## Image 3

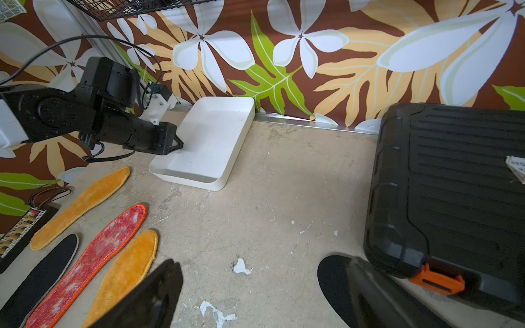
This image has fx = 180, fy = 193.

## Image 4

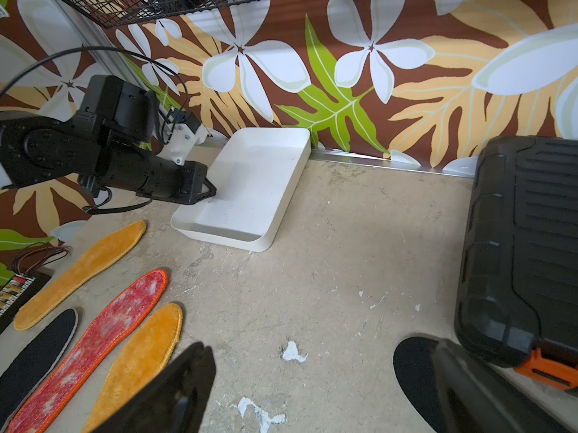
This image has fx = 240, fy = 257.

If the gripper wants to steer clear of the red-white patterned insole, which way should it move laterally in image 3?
right

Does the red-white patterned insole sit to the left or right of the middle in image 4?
left

